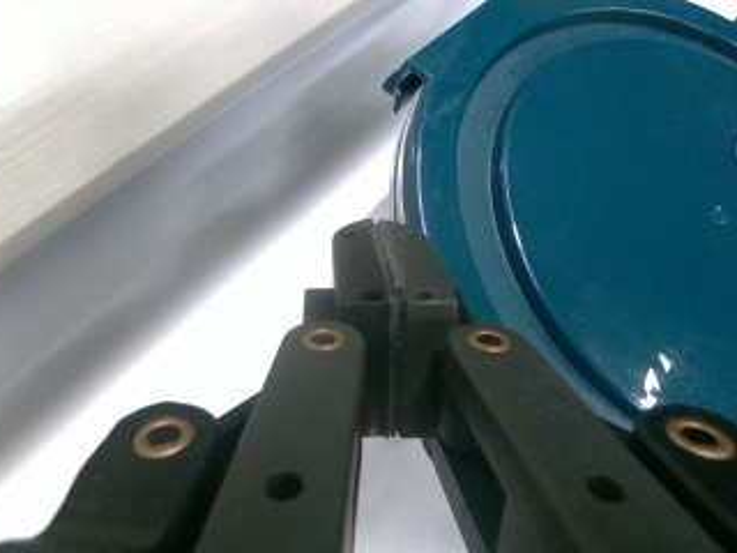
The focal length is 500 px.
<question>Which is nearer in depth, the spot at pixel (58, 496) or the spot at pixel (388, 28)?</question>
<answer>the spot at pixel (58, 496)</answer>
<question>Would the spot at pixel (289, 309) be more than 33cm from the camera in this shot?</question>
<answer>no</answer>
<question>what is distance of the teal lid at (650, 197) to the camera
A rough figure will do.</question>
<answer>13cm</answer>
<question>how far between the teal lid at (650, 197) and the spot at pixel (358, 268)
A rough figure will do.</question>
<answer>9cm</answer>
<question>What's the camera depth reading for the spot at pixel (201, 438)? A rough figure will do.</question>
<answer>6cm</answer>
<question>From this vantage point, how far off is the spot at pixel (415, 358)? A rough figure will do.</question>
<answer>9cm</answer>
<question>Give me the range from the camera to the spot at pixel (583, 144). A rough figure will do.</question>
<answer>13cm</answer>
